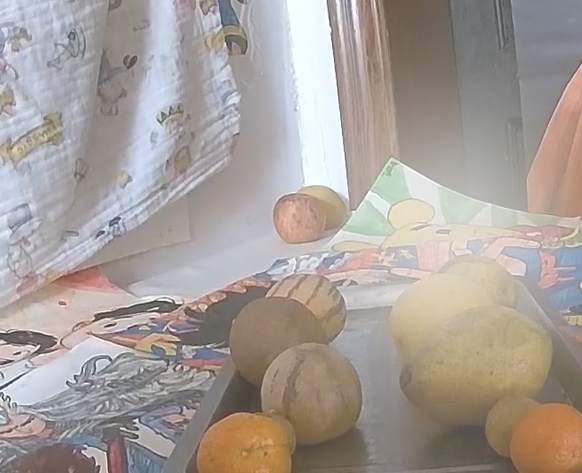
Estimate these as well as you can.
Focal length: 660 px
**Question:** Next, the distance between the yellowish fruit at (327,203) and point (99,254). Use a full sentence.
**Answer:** The real-world distance between the yellowish fruit at (327,203) and point (99,254) is approximately 30.1 centimetres.

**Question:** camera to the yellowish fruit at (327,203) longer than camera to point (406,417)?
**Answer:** yes

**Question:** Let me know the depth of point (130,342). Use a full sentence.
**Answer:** From where the picture was taken, point (130,342) is about 45.8 centimetres away.

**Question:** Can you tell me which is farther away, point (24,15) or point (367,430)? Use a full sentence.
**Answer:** Comparing how far point (24,15) and point (367,430) are from the camera, the farther is point (24,15).

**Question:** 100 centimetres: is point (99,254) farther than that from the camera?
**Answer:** no

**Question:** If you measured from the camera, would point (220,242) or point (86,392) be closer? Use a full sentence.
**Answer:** Checking point (220,242) against point (86,392), the one with less depth is point (86,392).

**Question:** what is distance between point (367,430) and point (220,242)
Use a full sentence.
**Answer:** The distance of point (367,430) from point (220,242) is about 49.7 centimetres.

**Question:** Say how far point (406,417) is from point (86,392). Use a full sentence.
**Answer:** Point (406,417) and point (86,392) are 19.5 centimetres apart.

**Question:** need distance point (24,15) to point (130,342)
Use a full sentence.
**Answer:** Point (130,342) lies at a distance from point (24,15) of about 30.5 centimetres.

